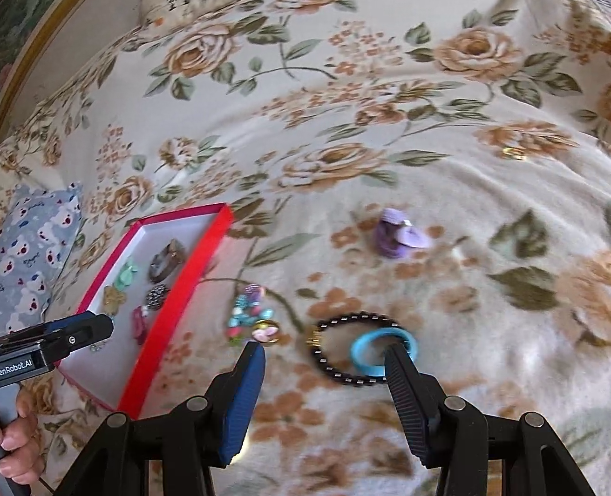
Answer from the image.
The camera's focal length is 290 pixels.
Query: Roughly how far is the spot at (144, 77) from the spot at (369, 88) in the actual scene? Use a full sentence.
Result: distance from the spot at (144, 77) to the spot at (369, 88) is roughly 500 millimeters
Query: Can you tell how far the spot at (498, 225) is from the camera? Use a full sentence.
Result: The camera is separated from the spot at (498, 225) by 195 millimeters.
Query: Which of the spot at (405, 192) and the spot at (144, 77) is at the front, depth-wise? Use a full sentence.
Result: Of the spot at (405, 192) and the spot at (144, 77), the lower depth value goes to the spot at (405, 192).
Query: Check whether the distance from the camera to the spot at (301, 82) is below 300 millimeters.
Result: Nope.
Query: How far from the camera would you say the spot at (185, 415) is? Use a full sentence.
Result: The camera is separated from the spot at (185, 415) by 67 millimeters.
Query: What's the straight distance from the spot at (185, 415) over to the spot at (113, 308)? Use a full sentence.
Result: The spot at (113, 308) lies at a distance from the spot at (185, 415) of about 335 millimeters.
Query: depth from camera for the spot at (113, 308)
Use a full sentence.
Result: Looking through the camera, the spot at (113, 308) is about 315 millimeters away.
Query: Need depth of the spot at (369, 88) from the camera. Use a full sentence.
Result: The distance between the camera and the spot at (369, 88) comes out to 479 millimeters.
